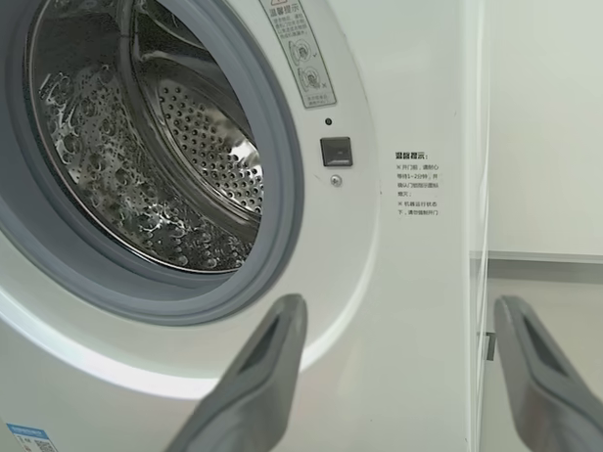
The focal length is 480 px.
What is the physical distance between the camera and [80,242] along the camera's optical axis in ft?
1.693

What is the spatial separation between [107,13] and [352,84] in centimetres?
51.8

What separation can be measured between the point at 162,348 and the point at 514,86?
2.229 ft

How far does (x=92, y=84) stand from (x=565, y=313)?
850mm

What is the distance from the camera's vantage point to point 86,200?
1.868ft

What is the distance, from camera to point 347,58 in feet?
1.045

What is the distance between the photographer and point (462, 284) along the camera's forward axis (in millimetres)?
334

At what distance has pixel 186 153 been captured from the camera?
83.6 centimetres

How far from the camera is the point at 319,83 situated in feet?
1.097

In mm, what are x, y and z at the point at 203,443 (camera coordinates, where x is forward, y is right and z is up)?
(71, -15, -32)

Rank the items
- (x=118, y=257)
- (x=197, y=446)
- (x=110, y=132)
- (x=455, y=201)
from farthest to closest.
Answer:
(x=110, y=132)
(x=118, y=257)
(x=455, y=201)
(x=197, y=446)

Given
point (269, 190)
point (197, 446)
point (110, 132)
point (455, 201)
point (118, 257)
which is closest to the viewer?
point (197, 446)

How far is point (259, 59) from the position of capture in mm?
344

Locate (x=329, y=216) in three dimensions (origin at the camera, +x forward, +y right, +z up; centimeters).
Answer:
(36.8, 2.1, 0.7)

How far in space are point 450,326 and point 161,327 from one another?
0.904 feet

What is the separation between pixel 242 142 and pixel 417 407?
1.684ft

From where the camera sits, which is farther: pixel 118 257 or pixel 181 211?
pixel 181 211

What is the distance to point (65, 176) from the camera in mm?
556

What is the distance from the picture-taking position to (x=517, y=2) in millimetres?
750

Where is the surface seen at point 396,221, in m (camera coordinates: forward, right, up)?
(0.333, 0.066, 0.004)

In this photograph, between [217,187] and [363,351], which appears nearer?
[363,351]

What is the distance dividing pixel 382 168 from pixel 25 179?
0.358 metres

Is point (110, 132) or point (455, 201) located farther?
point (110, 132)
